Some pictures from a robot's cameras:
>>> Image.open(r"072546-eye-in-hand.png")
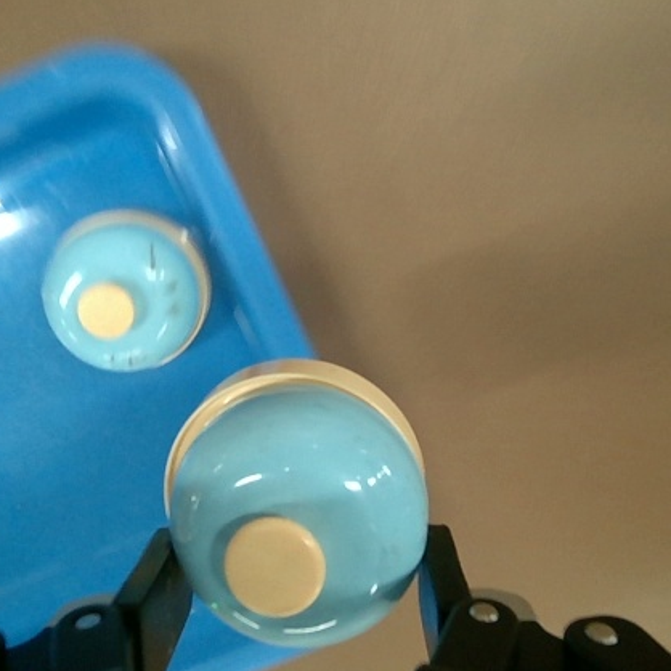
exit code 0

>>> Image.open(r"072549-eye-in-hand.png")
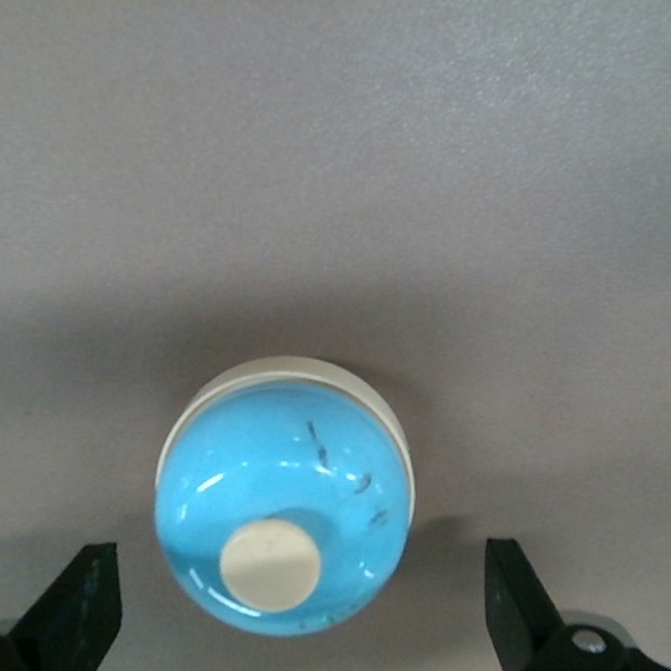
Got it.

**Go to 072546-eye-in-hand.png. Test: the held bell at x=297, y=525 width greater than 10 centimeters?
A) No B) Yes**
A) No

